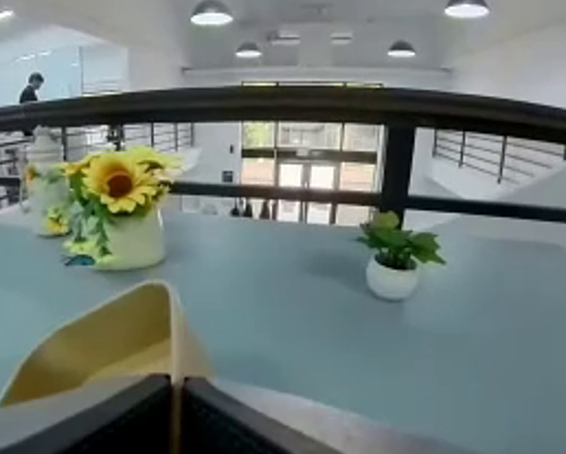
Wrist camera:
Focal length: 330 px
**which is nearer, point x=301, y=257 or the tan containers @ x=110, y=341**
Closer: the tan containers @ x=110, y=341

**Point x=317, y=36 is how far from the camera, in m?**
Close to 5.733 m.

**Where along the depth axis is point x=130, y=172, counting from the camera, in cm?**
Roughly 37.6 cm.

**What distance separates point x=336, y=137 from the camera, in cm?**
About 599.0 cm from the camera.

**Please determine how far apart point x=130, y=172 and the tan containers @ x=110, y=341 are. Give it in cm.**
Estimated: 26.3 cm.

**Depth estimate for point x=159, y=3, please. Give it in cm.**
Looks like 466.9 cm.

